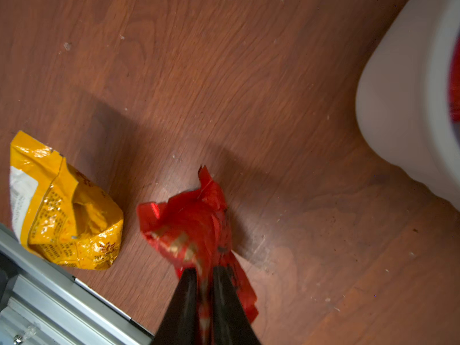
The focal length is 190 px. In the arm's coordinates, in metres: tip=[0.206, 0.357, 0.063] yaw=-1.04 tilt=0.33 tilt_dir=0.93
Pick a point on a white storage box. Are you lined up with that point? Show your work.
White storage box: at (404, 104)
Spot straight below the gripper: (217, 228)
Error right in the image ≈ 0.075 m
Error up in the image ≈ 0.077 m
Image right, in the arm's axes = (cos(yaw), sin(yaw)) = (cos(-1.04), sin(-1.04)) = (0.506, -0.862)
Image up, in the arm's axes = (-sin(yaw), cos(yaw)) = (0.862, 0.506)
Move = error right × image right + error up × image up = 0.075 × (0.506, -0.862) + 0.077 × (0.862, 0.506) = (0.104, -0.026) m
Target = tip + move = (0.206, 0.357) + (0.104, -0.026) = (0.310, 0.331) m
Length of the move = √(0.104² + (-0.026)²) = 0.107 m
Lined up (within 0.02 m)? 0.107 ≥ 0.02, so no
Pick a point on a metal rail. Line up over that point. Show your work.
Metal rail: at (28, 283)
Spot straight below the gripper: (217, 228)
Error right in the image ≈ -0.179 m
Error up in the image ≈ -0.064 m
Image right, in the arm's axes = (cos(yaw), sin(yaw)) = (cos(-1.04), sin(-1.04)) = (0.506, -0.862)
Image up, in the arm's axes = (-sin(yaw), cos(yaw)) = (0.862, 0.506)
Move = error right × image right + error up × image up = -0.179 × (0.506, -0.862) + (-0.064) × (0.862, 0.506) = (-0.146, 0.122) m
Target = tip + move = (0.206, 0.357) + (-0.146, 0.122) = (0.060, 0.479) m
Length of the move = √((-0.146)² + 0.122²) = 0.190 m
Lined up before the move (within 0.02 m)? 0.190 ≥ 0.02, so no
